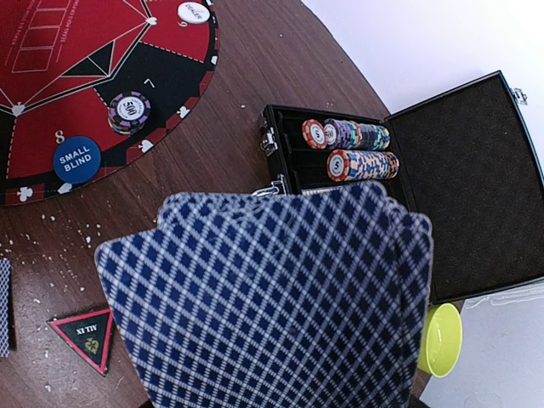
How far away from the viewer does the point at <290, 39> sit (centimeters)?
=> That's 42.4 centimeters.
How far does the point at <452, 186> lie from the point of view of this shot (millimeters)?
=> Close to 361 millimeters.
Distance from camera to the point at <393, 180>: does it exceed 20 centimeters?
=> yes
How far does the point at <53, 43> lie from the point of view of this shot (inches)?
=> Roughly 9.1 inches.
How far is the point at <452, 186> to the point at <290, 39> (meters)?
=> roughly 0.342 meters
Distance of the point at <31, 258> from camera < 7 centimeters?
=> no
